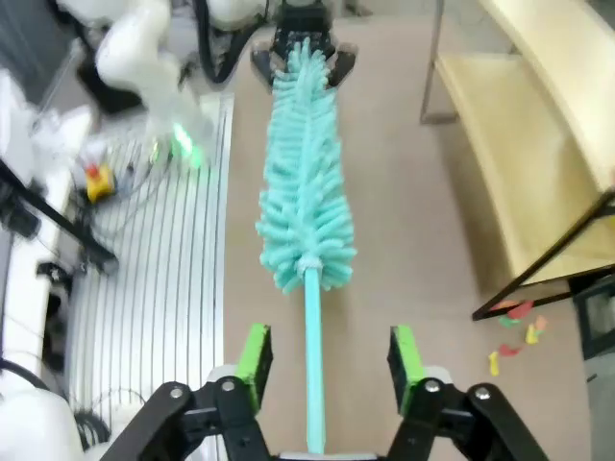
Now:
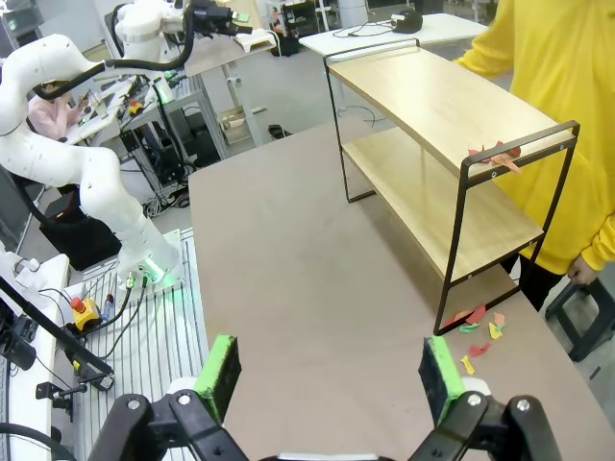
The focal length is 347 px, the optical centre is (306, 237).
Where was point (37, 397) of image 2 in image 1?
[37, 274]
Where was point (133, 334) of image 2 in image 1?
[148, 213]
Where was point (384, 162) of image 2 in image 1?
[481, 101]
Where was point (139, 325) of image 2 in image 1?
[157, 203]
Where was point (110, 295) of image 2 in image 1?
[130, 165]
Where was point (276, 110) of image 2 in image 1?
out of view
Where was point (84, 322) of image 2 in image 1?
[97, 193]
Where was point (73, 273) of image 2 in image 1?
[105, 122]
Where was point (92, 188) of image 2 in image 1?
[121, 53]
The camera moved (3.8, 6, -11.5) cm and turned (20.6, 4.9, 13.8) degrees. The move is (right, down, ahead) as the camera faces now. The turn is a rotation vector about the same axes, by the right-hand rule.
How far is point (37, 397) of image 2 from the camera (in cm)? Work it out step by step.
Same point in image 1: (37, 274)
Lens distortion: too large to triangulate
Depth by eye ≈ 63.5 cm
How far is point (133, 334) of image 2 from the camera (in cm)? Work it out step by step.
Same point in image 1: (148, 213)
Lens distortion: too large to triangulate
Depth by eye ≈ 86.5 cm
